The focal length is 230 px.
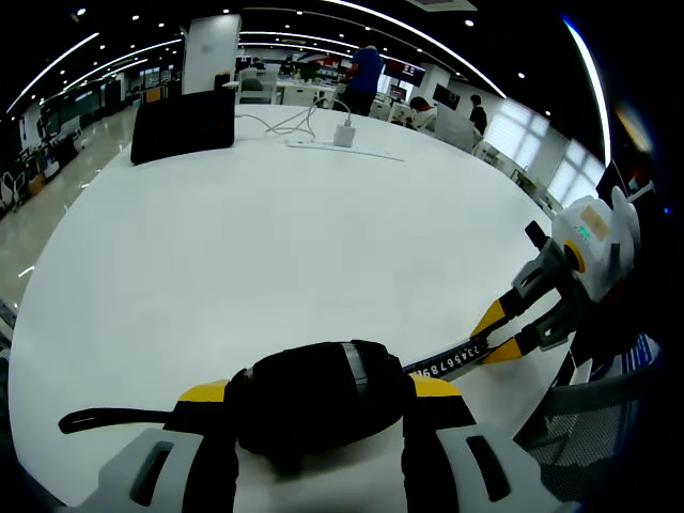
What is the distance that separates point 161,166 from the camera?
29.9cm

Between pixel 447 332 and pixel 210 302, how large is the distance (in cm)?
22.1

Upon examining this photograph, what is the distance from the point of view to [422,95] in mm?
3600

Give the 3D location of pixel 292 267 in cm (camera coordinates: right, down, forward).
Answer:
(-3.5, -0.2, 21.3)

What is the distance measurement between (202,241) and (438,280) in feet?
0.874

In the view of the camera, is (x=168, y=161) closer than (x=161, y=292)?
No

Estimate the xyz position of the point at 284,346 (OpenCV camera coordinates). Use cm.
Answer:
(-3.3, 5.7, 16.1)

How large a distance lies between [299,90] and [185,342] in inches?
136.84

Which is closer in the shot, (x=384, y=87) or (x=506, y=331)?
(x=506, y=331)

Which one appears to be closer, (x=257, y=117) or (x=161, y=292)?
(x=161, y=292)

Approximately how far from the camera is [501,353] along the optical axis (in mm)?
158

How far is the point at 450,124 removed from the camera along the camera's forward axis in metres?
1.166

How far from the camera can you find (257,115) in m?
0.598

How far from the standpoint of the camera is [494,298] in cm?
25.2

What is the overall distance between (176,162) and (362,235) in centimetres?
35.4

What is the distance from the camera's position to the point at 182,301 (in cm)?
16.2

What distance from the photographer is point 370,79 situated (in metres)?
2.264

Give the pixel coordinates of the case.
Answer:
[322,399]
